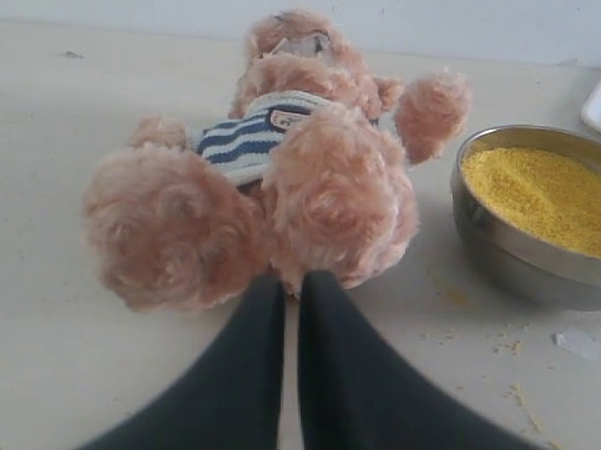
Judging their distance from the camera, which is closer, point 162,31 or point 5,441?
point 5,441

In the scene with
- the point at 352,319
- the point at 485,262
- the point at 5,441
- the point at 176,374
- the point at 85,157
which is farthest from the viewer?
the point at 85,157

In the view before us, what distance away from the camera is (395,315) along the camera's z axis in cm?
36.4

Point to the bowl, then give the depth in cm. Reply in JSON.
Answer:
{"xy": [569, 267], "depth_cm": 33.2}

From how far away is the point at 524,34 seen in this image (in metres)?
0.671

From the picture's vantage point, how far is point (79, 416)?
29.5cm

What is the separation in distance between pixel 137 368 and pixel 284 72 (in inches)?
6.76

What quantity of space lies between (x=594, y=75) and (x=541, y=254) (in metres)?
0.441

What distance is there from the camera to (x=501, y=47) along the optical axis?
2.233 ft

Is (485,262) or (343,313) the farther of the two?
(485,262)

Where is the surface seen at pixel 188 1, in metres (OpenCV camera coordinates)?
(-0.117, -0.234, 0.631)

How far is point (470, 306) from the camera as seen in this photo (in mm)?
376

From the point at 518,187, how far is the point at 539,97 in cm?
26.0

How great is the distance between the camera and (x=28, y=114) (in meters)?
0.497

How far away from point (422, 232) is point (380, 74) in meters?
0.265

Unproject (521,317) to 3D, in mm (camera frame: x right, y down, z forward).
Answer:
(131, 54, 373)

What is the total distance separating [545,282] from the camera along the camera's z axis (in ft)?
1.137

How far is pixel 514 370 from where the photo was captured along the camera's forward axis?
34.3 centimetres
